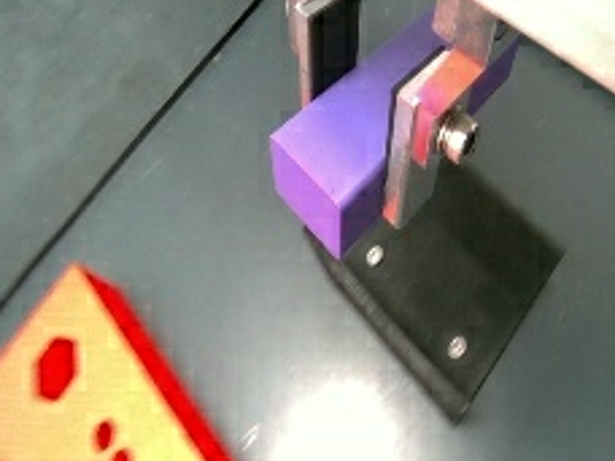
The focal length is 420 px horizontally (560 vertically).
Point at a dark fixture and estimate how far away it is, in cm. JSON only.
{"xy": [449, 300], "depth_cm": 29.5}
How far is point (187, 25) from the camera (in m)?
0.391
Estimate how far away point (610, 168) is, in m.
0.307
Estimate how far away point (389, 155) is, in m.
0.136
